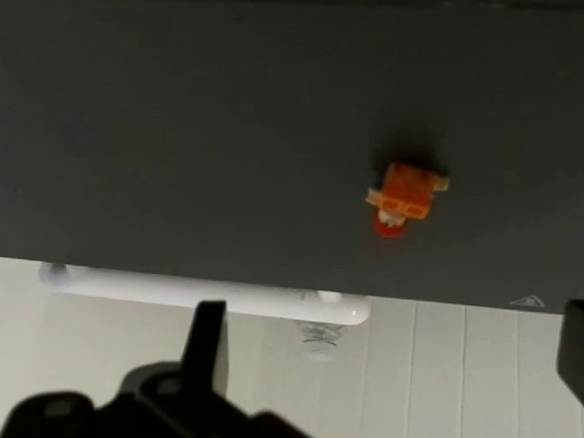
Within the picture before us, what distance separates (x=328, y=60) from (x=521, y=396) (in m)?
0.379

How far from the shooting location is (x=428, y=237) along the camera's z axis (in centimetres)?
25.5

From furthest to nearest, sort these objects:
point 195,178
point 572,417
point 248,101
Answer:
point 572,417
point 195,178
point 248,101

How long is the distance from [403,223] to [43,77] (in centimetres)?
13.1

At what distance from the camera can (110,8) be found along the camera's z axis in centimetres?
16.5

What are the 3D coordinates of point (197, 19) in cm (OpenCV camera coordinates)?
(-2.5, -5.2, 16.4)

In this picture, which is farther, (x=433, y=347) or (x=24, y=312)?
(x=24, y=312)

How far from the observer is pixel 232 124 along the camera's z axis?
204mm

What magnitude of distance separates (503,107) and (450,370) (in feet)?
1.127

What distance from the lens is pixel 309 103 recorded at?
18.8 cm

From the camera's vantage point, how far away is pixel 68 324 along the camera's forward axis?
0.601 meters

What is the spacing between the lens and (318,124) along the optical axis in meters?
0.197

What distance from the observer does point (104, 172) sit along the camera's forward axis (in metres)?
0.248

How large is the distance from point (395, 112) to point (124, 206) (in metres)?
0.139

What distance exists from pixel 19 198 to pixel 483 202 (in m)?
0.201

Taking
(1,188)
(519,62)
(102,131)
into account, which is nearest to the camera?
(519,62)

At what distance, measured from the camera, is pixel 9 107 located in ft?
0.704

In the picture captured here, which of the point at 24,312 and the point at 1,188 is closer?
the point at 1,188

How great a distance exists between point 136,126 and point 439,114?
0.101 meters

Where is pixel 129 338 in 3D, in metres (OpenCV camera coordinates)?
(-0.155, 0.115, 0.585)

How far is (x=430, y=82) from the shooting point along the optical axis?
0.565 feet

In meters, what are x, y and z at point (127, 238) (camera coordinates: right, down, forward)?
(-0.082, 0.010, 0.307)

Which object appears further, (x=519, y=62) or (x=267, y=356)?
(x=267, y=356)
